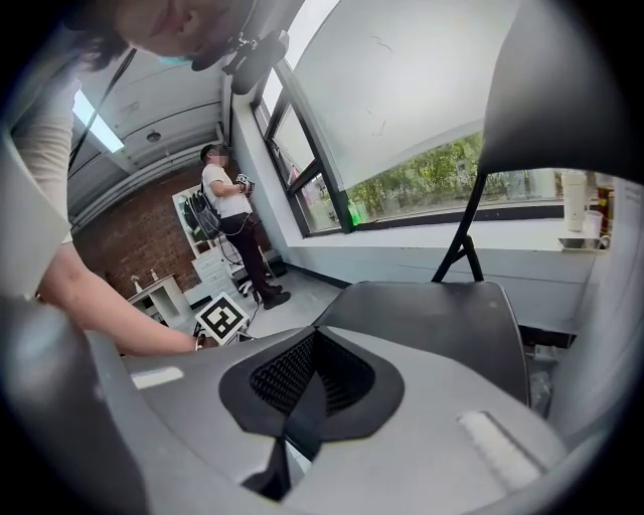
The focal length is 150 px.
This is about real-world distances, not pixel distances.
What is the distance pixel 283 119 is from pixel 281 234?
1.36 metres

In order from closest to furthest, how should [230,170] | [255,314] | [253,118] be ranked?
1. [255,314]
2. [253,118]
3. [230,170]

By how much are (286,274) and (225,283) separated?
2.855 ft

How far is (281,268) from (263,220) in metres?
0.83

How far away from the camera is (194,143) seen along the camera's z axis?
1.86 metres

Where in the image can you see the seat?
(433, 313)

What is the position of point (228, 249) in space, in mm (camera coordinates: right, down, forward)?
(-1107, -44, 1731)

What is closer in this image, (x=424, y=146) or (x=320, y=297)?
(x=424, y=146)

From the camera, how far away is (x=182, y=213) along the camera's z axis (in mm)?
1833

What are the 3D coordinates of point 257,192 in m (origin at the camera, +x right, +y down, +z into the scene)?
(-0.871, -0.871, 2.002)

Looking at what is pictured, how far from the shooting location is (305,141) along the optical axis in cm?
125.8

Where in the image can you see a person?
(237, 230)

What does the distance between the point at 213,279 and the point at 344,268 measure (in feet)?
5.99

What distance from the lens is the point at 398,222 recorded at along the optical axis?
81.3 centimetres

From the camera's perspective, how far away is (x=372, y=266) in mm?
769

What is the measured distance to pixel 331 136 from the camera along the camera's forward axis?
0.96 metres

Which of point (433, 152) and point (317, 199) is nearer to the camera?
point (433, 152)

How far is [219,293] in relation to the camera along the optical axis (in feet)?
6.18

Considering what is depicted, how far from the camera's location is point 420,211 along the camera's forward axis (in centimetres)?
76.3
